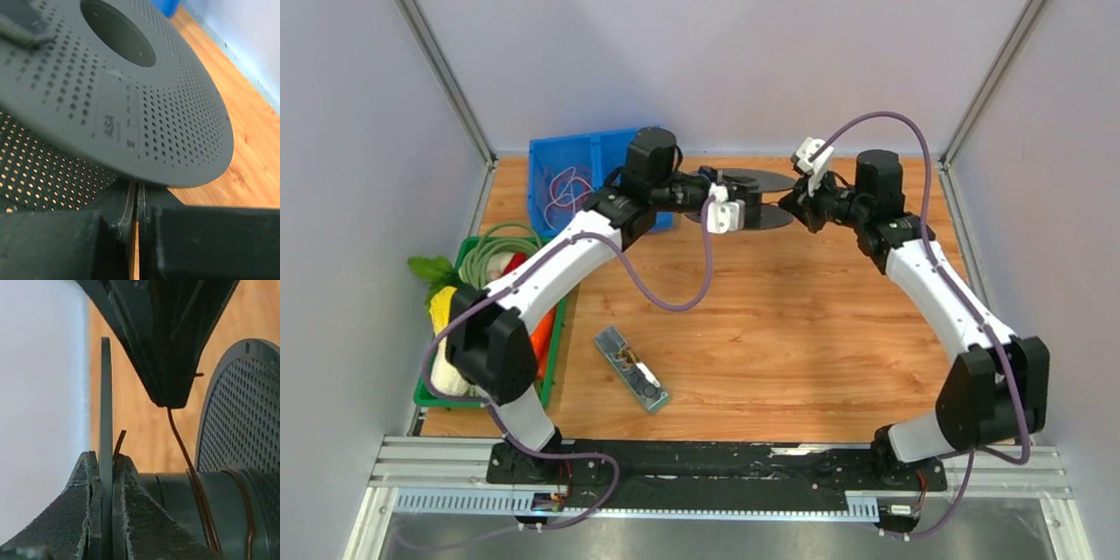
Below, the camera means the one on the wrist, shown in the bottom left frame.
1. please estimate depth for the black spool at (279, 461)
16.9 centimetres
2. Need to know how much deeper pixel (59, 290) is than pixel (171, 350).
59.7 centimetres
3. Can you tell me which is farther away, pixel (56, 284) or pixel (183, 345)?
Pixel (56, 284)
4. Camera-wise, pixel (12, 381) or pixel (277, 470), which is closer?
Pixel (277, 470)
5. Check whether the distance from the camera to pixel (32, 349) exceeds 100 centimetres.
No
